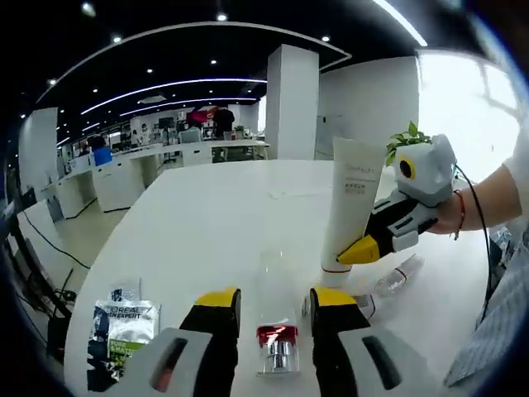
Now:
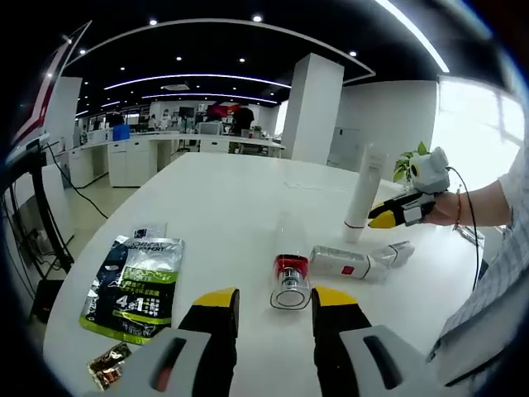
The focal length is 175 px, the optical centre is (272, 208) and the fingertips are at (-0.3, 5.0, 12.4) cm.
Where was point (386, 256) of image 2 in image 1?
[393, 285]
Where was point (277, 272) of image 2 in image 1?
[261, 344]
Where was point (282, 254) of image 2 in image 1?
[264, 326]
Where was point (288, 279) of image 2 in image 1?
[274, 356]
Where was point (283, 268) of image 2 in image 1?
[266, 341]
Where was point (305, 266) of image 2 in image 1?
[294, 333]
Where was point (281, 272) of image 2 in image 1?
[264, 345]
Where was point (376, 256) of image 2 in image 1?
[381, 290]
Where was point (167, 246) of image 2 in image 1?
[143, 310]
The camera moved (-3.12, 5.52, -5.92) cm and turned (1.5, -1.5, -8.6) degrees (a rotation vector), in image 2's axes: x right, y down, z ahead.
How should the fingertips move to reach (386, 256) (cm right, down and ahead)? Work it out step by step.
Same point in image 1: (393, 285)
Lens distortion: too large to triangulate
Depth ≈ 23.0 cm
Right of the camera ≈ 18.4 cm
Down from the camera ≈ 7.7 cm
From the fingertips = (right, down, depth) - fingertips = (18.4, 7.7, 23.0) - (-0.3, 5.0, 12.4) = (18.7, 2.7, 10.6) cm
If I closed now, would that point be between the fingertips? no
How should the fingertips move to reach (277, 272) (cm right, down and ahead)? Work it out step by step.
Same point in image 1: (261, 344)
Lens distortion: too large to triangulate
Depth ≈ 17.5 cm
Right of the camera ≈ 0.5 cm
Down from the camera ≈ 6.7 cm
From the fingertips = (right, down, depth) - fingertips = (0.5, 6.7, 17.5) - (-0.3, 5.0, 12.4) = (0.8, 1.7, 5.1) cm
If I closed now, would that point be between the fingertips? no
